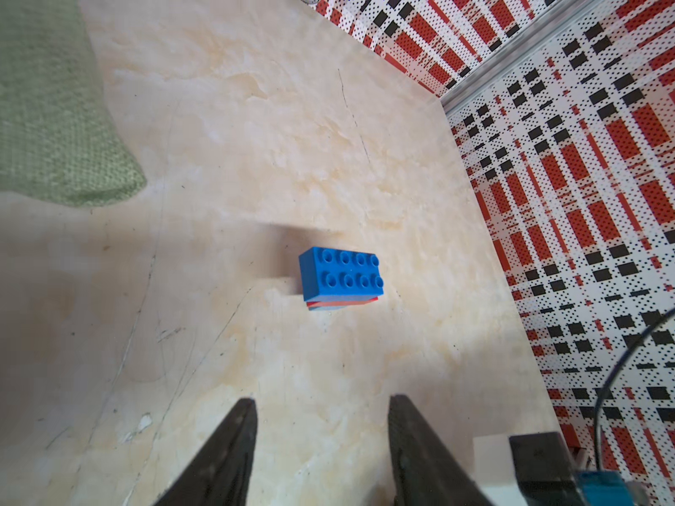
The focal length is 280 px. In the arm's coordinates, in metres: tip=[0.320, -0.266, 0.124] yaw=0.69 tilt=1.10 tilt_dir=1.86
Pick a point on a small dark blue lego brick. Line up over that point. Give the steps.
Small dark blue lego brick: at (338, 275)
Where the gripper would land: (207, 412)
Offset right in the picture ~ 0.056 m
Offset up in the picture ~ 0.079 m
Picture right, in the arm's axes = (cos(yaw), sin(yaw)) = (cos(0.69), sin(0.69)) = (0.771, 0.637)
Picture up, in the arm's axes = (-sin(yaw), cos(yaw)) = (-0.637, 0.771)
Move = offset right * picture right + offset up * picture up = 0.056 * (0.771, 0.637) + 0.079 * (-0.637, 0.771) = (-0.007, 0.097) m
Goal = tip + move = (0.320, -0.266) + (-0.007, 0.097) = (0.313, -0.169) m
Length of the move = sqrt((-0.007)**2 + 0.097**2) = 0.097 m
Lined up before the move (within 0.02 m)? 0.097 >= 0.02, so no
